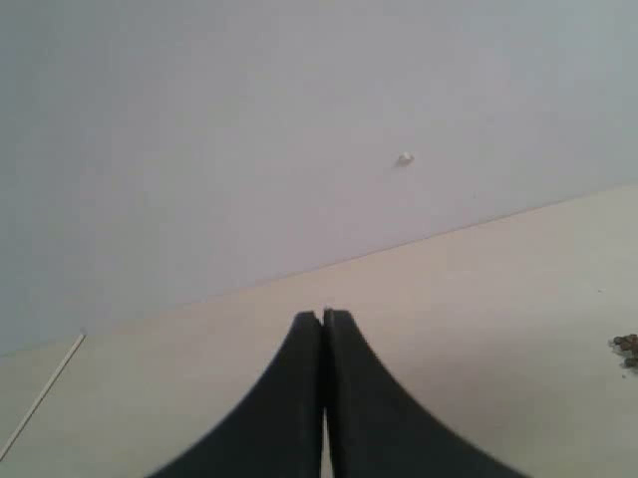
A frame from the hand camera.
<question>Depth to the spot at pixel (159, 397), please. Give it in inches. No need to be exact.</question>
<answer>Its depth is about 21 in.</answer>
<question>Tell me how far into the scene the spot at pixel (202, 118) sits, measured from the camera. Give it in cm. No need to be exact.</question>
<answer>About 60 cm.</answer>
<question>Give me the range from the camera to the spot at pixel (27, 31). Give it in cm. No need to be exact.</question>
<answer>Roughly 55 cm from the viewpoint.</answer>
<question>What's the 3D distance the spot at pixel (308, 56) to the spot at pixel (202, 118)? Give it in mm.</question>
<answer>Just about 149 mm.</answer>
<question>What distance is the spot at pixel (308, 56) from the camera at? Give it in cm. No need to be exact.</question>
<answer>Estimated at 58 cm.</answer>
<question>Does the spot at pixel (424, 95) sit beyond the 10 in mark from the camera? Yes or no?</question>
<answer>yes</answer>
